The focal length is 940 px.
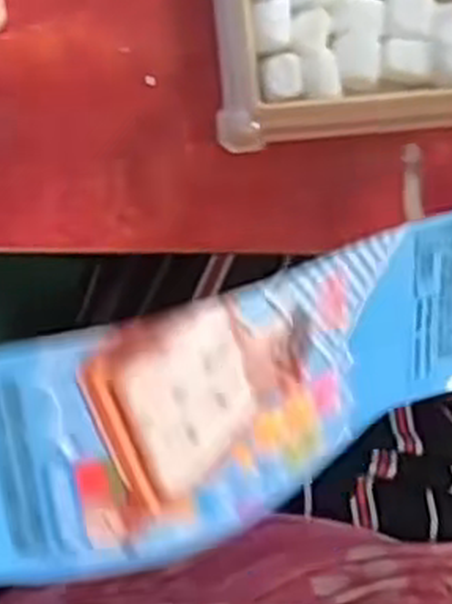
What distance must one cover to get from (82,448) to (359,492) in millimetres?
236

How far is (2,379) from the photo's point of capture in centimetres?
13.9

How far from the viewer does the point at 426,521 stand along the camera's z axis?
35.9cm

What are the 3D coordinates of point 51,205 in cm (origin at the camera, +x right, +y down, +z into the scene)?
(-4.8, -2.6, 25.3)

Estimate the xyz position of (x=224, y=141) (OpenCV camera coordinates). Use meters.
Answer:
(0.000, -0.044, 0.258)

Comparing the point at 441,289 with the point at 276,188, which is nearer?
the point at 441,289

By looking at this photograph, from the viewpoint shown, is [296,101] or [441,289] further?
[296,101]

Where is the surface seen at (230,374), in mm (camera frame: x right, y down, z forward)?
(1, 11, 150)

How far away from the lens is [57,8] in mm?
255

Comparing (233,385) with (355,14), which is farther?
(355,14)

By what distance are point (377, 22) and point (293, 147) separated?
0.132 feet

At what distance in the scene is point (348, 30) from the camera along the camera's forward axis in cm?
25.4

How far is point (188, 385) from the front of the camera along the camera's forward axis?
5.74 inches

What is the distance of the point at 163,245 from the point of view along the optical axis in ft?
0.856

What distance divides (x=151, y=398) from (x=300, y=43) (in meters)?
0.140

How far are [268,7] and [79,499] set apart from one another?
15.5 cm

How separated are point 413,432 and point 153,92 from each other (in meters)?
0.196

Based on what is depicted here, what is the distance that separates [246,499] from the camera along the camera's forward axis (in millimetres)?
156

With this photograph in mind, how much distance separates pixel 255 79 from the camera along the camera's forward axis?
0.249 m

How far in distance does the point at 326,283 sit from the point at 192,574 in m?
0.185

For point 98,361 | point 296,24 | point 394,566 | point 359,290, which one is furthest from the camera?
point 394,566

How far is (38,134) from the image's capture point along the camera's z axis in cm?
25.3

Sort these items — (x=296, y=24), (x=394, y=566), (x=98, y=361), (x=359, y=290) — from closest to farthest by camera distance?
(x=98, y=361) → (x=359, y=290) → (x=296, y=24) → (x=394, y=566)
